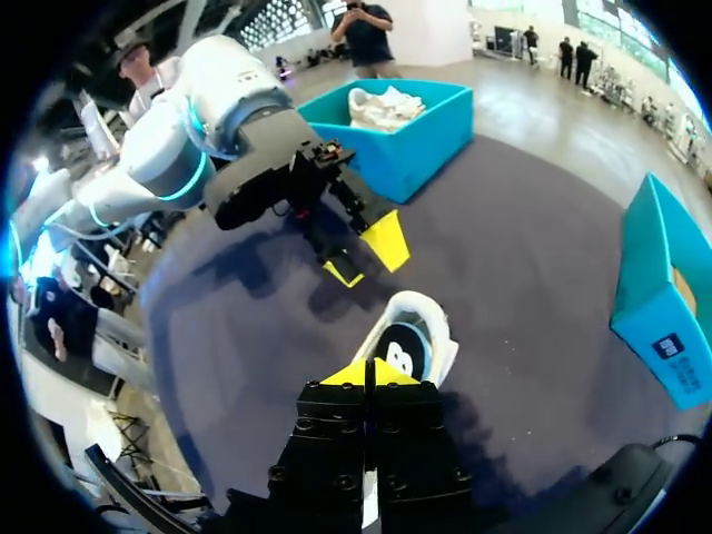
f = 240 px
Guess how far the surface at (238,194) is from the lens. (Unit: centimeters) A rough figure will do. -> 14 cm
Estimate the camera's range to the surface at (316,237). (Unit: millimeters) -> 243 mm
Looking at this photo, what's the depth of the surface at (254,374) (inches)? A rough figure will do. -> 12 in
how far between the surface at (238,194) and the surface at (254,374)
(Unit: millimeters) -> 270 mm
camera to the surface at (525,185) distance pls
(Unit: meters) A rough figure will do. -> 0.36 m
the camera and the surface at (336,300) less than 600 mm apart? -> Yes
